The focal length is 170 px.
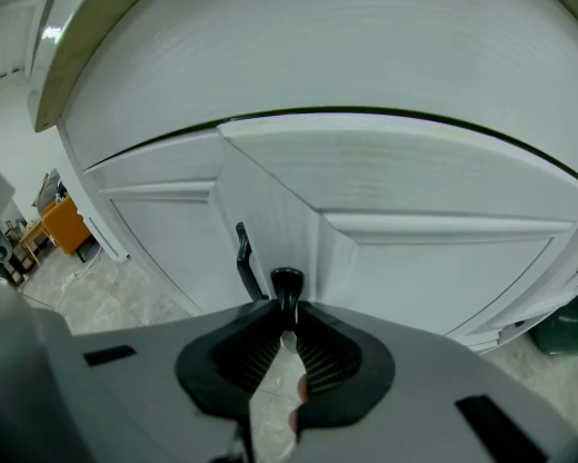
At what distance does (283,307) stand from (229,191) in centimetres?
8.8

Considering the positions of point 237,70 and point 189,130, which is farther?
point 189,130

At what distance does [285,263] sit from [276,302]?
27 millimetres

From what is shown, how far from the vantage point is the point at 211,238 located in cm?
14.8

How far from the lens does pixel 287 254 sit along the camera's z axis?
0.10 m

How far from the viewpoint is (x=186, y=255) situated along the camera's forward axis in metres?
0.19

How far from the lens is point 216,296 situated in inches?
10.37

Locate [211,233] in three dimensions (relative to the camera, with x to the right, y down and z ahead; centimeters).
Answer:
(-6.9, 0.2, 14.2)

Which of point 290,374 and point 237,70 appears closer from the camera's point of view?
point 237,70

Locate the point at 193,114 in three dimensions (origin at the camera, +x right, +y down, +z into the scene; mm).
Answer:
(-51, -61, 70)

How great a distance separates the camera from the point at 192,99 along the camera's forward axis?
2.52 inches

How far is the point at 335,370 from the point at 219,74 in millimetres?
150

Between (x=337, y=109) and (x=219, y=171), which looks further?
(x=219, y=171)

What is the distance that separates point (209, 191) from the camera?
10.9cm

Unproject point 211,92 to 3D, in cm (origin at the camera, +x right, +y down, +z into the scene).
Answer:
(-3.7, -6.5, 6.1)

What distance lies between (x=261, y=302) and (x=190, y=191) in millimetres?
93

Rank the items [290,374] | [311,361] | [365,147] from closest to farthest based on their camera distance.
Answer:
[365,147] < [311,361] < [290,374]

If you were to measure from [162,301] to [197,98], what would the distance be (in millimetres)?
944

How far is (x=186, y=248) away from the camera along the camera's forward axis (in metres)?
0.18

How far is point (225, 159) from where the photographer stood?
0.09 meters

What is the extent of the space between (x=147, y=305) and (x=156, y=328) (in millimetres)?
963

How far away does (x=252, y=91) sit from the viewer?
58 mm

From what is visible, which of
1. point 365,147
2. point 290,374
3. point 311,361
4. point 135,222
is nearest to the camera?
point 365,147
